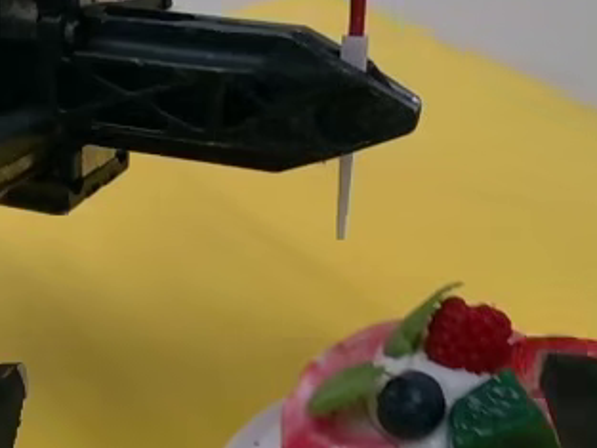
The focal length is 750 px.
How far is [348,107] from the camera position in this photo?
156 mm

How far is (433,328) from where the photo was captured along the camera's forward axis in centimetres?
17.7

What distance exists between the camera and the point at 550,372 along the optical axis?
104 mm

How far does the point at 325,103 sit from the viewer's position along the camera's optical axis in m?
0.15

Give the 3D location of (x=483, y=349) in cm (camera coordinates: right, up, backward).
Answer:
(4.2, -2.9, -17.2)

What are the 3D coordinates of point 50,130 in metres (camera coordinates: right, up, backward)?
(-0.052, 0.020, -0.155)

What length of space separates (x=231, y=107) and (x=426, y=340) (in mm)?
71

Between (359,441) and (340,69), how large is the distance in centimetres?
8.1

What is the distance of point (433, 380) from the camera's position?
0.17 meters

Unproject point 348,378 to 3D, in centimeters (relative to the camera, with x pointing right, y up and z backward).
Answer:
(1.2, -3.7, -17.5)

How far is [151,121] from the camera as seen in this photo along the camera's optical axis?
0.16 meters

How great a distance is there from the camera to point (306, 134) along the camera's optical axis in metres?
0.16

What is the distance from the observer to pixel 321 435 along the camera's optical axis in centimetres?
17.1

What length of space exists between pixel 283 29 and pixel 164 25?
0.02 meters

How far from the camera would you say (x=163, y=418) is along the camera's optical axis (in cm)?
24.9

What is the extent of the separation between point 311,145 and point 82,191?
0.05m
